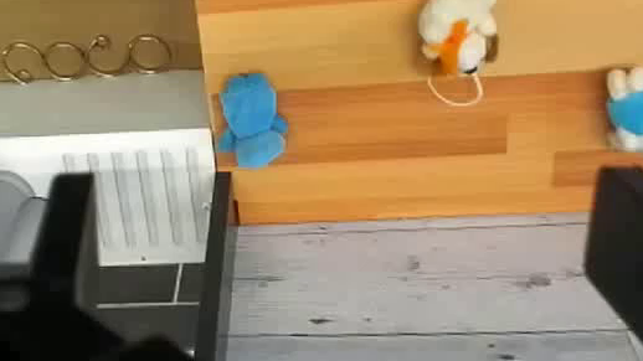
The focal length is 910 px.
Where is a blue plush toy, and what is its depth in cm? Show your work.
Position in the image: (256, 129)
Edges: (252, 168), (254, 74)
Size in the image = √((254 − 252)² + (168 − 74)²) = 94 px
Physical size ≈ 6.6 cm
Depth = focal length × physical size ÷ size in the image = 910 × 6.6 ÷ 94 = 63.9 cm
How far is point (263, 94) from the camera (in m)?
0.63
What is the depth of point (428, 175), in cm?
65.9
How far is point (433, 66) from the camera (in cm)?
61.8
